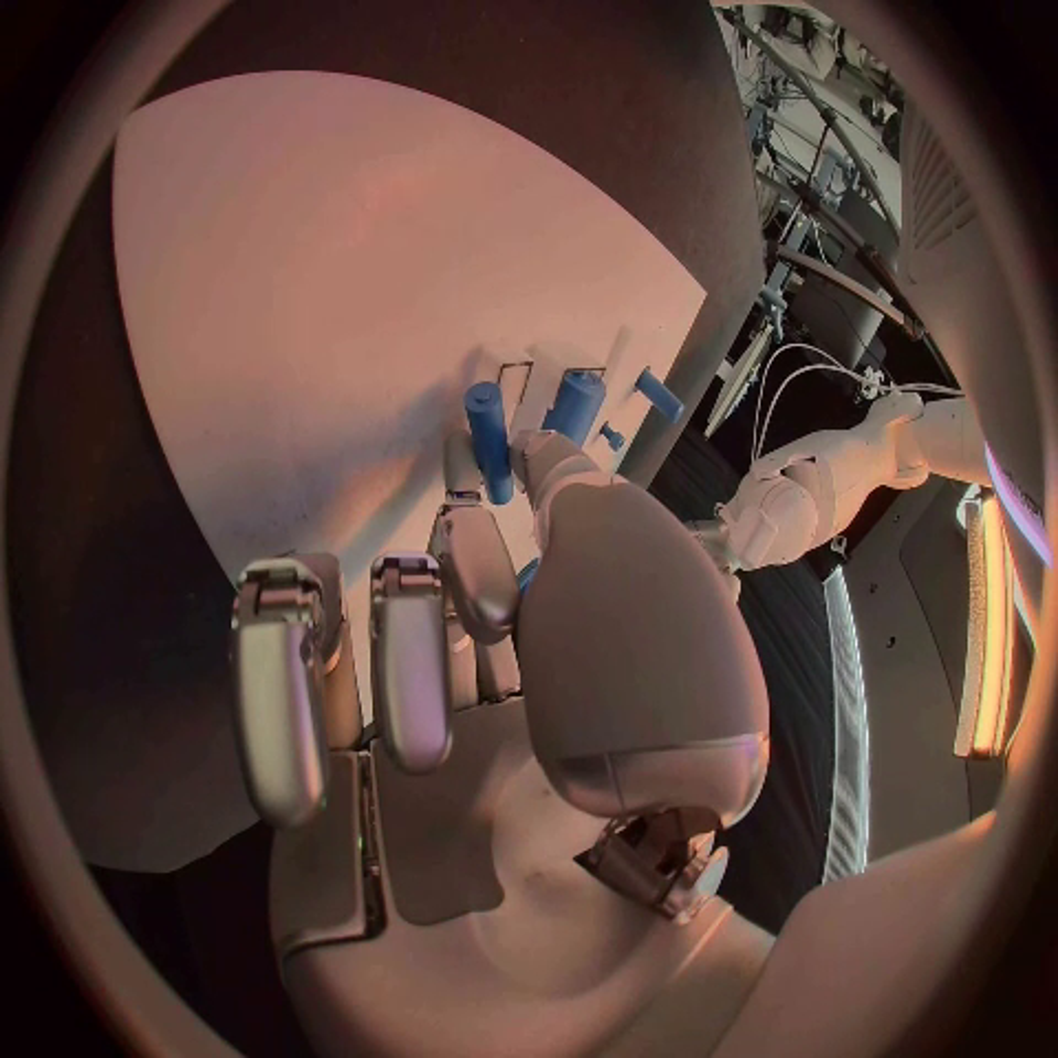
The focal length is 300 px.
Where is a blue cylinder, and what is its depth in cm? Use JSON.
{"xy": [583, 395], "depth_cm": 13.5}
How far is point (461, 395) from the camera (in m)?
0.12
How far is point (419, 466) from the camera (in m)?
0.13
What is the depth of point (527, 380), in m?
0.12
